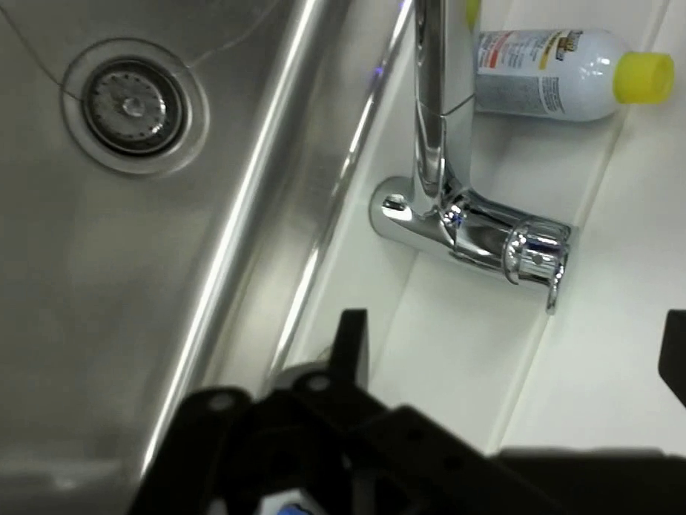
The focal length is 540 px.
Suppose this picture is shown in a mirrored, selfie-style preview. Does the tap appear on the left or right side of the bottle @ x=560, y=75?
Right

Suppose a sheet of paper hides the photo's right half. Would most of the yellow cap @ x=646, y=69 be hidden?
Yes

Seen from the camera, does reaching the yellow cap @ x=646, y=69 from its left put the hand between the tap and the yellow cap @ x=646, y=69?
Yes

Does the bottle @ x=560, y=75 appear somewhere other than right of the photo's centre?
No

